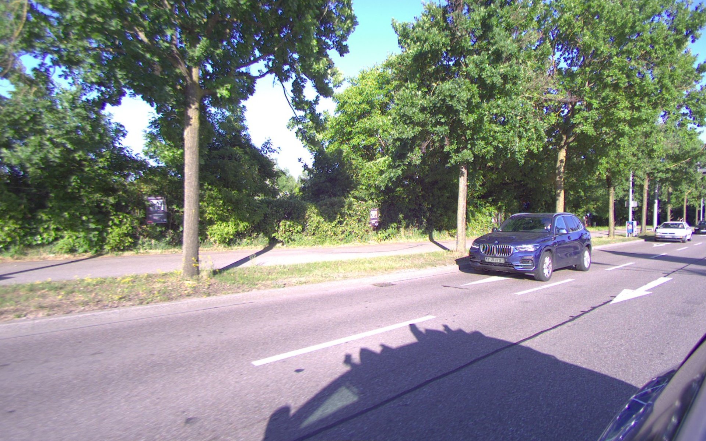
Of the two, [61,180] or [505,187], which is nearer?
[61,180]

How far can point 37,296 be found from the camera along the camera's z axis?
19.8ft

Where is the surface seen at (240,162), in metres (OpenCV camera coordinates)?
(-4.82, -2.38, 15.61)

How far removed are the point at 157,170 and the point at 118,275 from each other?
5784 mm

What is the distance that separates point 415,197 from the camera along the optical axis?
20018mm

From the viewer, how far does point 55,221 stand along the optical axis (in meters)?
9.57

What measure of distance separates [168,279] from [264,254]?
15.3 feet

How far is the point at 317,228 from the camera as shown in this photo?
1592 centimetres

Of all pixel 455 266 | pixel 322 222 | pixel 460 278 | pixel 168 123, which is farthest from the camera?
pixel 322 222

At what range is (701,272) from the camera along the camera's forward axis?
10427mm

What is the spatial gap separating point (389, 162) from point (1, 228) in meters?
11.6

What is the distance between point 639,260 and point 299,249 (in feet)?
40.9

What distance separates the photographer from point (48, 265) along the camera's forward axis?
28.4ft

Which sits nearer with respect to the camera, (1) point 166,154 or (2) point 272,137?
(1) point 166,154

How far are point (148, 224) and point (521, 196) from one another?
30.1m

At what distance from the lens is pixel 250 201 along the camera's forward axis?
14.3 meters

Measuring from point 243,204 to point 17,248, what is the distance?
619cm

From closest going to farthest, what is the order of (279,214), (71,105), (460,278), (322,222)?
(71,105) → (460,278) → (279,214) → (322,222)

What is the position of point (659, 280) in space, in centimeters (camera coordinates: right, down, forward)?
(749, 140, 905)

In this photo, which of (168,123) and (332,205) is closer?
(168,123)

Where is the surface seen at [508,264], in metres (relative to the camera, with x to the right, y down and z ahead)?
(3.97, 1.08, 9.42)

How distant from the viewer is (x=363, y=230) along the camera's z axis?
17386mm

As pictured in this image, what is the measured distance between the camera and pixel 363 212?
17.7 metres
